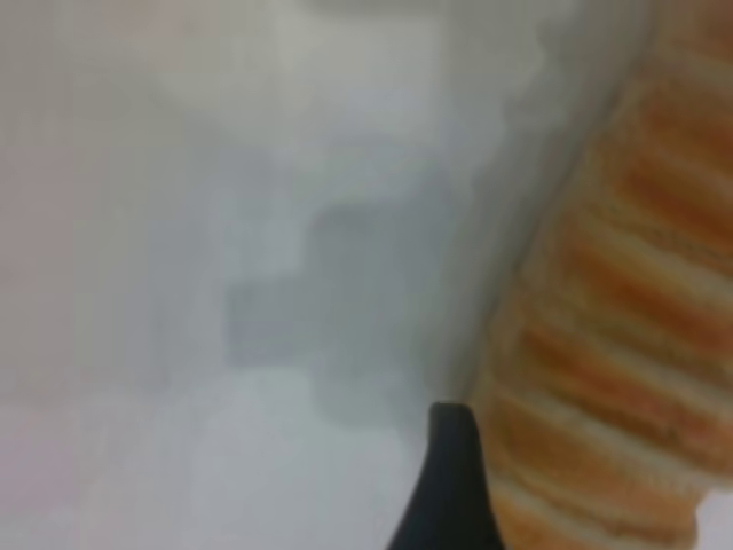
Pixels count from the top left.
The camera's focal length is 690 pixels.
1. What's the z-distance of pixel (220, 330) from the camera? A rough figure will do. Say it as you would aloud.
seven inches
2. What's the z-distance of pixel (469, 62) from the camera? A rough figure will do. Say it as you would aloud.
six inches
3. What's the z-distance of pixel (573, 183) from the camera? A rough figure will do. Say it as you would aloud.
six inches
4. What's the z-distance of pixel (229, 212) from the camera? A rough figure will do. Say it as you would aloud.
six inches
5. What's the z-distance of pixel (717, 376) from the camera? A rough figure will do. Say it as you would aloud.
five inches
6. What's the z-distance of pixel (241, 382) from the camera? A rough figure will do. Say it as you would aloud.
seven inches
